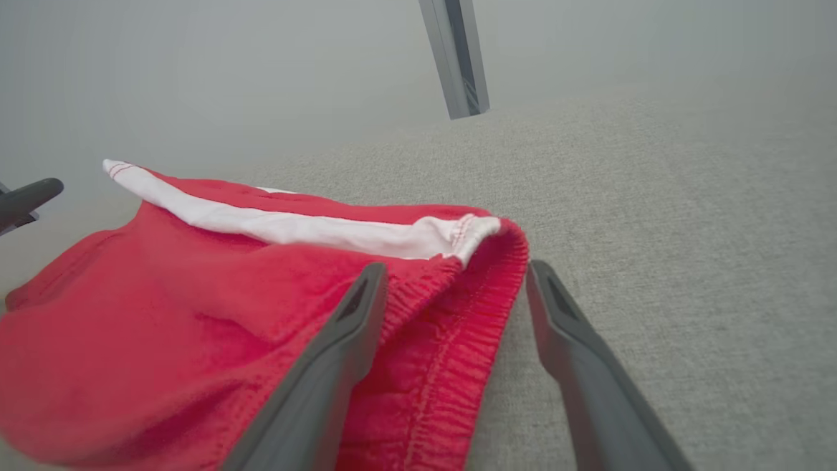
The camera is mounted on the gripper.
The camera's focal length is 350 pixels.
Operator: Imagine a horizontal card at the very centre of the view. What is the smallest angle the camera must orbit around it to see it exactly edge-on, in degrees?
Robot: around 38°
